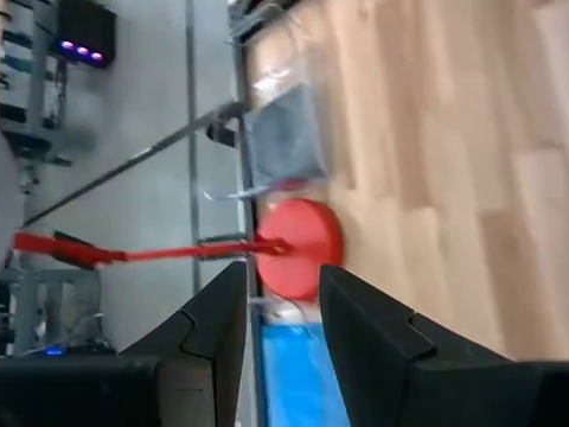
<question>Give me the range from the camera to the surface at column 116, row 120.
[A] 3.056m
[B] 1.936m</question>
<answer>[A]</answer>
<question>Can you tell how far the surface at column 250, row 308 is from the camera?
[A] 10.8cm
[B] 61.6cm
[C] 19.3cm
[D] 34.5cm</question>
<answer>[B]</answer>
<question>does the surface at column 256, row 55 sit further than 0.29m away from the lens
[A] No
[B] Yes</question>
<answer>[B]</answer>
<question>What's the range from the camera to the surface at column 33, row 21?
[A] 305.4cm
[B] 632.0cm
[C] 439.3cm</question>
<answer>[A]</answer>
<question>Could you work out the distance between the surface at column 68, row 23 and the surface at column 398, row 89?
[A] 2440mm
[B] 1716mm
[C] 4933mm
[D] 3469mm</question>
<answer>[D]</answer>
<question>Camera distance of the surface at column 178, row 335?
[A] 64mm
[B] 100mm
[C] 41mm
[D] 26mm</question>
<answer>[A]</answer>
